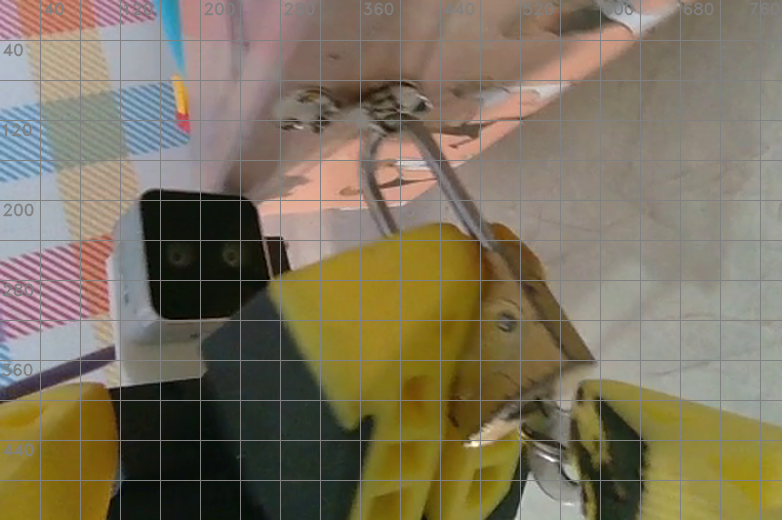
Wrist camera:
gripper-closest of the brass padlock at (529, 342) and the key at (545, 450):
The brass padlock.
